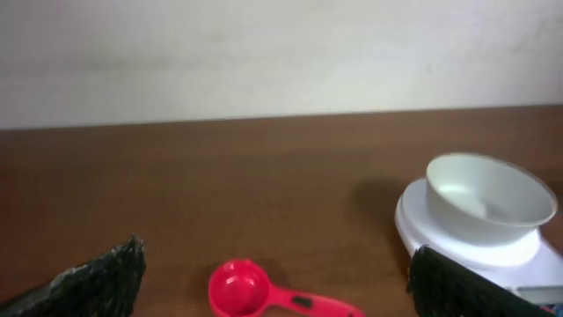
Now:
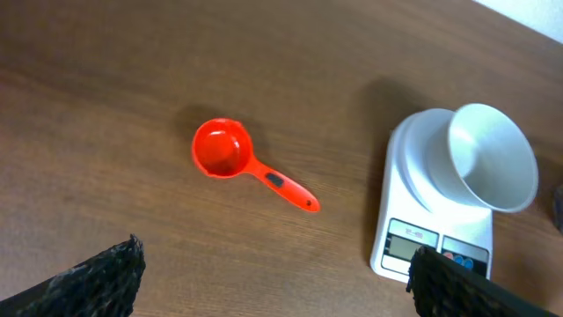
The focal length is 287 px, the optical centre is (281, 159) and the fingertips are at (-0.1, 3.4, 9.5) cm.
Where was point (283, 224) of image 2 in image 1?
out of view
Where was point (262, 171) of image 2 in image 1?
[286, 297]
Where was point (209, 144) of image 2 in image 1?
[226, 293]
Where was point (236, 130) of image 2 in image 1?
[247, 269]
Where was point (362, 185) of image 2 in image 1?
[396, 276]
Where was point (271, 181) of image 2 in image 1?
[299, 305]
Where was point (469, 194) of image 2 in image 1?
[496, 226]
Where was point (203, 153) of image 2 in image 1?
[222, 304]
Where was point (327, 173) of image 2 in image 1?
[354, 278]
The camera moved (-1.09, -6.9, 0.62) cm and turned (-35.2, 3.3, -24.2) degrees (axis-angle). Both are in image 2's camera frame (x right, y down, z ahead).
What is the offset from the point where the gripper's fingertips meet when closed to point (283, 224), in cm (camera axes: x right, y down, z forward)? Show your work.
Same point in image 1: out of view, so can't triangulate
Depth by eye ≈ 30.1 cm
Right of the camera = (x - centre x) × depth / focal length = (283 - 281) × 30.1 / 287 = 0.2 cm
Down from the camera = (y - centre y) × depth / focal length = (224 - 159) × 30.1 / 287 = 6.8 cm
From the fingertips = (right, down, depth) - fingertips = (0.2, 6.8, 30.1) - (-0.1, 3.4, 9.5) = (0.3, 3.4, 20.6) cm
Between the fingers? no
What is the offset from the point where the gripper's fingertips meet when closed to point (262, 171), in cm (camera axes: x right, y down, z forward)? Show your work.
Same point in image 1: (286, 297)
Lens distortion: small
With the camera's turn undone = (286, 297) rotated by (35.2, -3.3, 24.2) degrees = (253, 103)
Parallax in y = 103 - 171 = -68 px
Pixels from centre = 103 - 159 = -56 px
Depth = (focal length × move down - pixels from centre × move ahead) / parallax = (287 × (-6.9) - (-56) × 0.62) / (-68) = (-1980.3 - (-34.72)) / (-68) = -1945.58 / (-68) = 28.6 cm
Right of the camera = (x - centre x) × depth / focal length = (262 - 281) × 28.6 / 287 = -1.9 cm
Down from the camera = (y - centre y) × depth / focal length = (171 - 159) × 28.6 / 287 = 1.2 cm
From the fingertips = (right, down, depth) - fingertips = (-1.9, 1.2, 28.6) - (-0.1, 3.4, 9.5) = (-1.8, -2.2, 19.1) cm
Between the fingers? no
